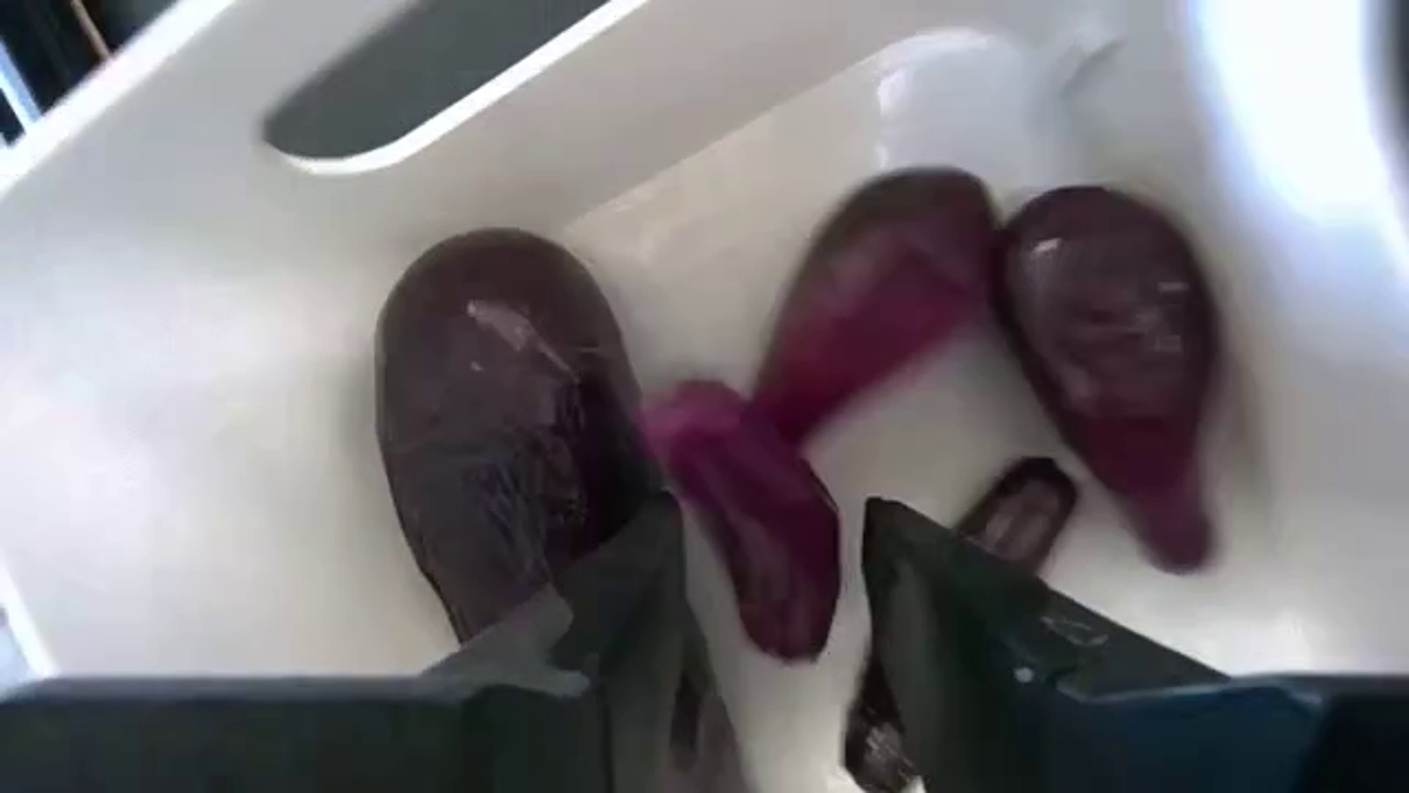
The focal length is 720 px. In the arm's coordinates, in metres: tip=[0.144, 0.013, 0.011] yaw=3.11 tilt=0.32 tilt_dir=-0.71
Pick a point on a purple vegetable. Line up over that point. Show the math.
Purple vegetable: at (745, 481)
Spot straight below the gripper: (776, 530)
Error right in the picture ≈ -0.005 m
Error up in the picture ≈ 0.008 m
Picture right, in the arm's axes = (cos(yaw), sin(yaw)) = (cos(3.11), sin(3.11)) = (-1.000, 0.032)
Picture up, in the arm's axes = (-sin(yaw), cos(yaw)) = (-0.032, -1.000)
Move = error right × picture right + error up × picture up = -0.005 × (-1.000, 0.032) + 0.008 × (-0.032, -1.000) = (0.005, -0.008) m
Target = tip + move = (0.144, 0.013) + (0.005, -0.008) = (0.149, 0.005) m
Length of the move = √(0.005² + (-0.008)²) = 0.009 m
Lined up already (within 0.02 m)? 0.009 < 0.02, so yes
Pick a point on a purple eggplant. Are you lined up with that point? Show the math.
Purple eggplant: at (912, 219)
Spot straight below the gripper: (776, 530)
Error right in the picture ≈ 0.019 m
Error up in the picture ≈ 0.047 m
Picture right, in the arm's axes = (cos(yaw), sin(yaw)) = (cos(3.11), sin(3.11)) = (-1.000, 0.032)
Picture up, in the arm's axes = (-sin(yaw), cos(yaw)) = (-0.032, -1.000)
Move = error right × picture right + error up × picture up = 0.019 × (-1.000, 0.032) + 0.047 × (-0.032, -1.000) = (-0.021, -0.046) m
Target = tip + move = (0.144, 0.013) + (-0.021, -0.046) = (0.123, -0.033) m
Length of the move = √((-0.021)² + (-0.046)²) = 0.051 m
Lined up (within 0.02 m)? 0.051 ≥ 0.02, so no
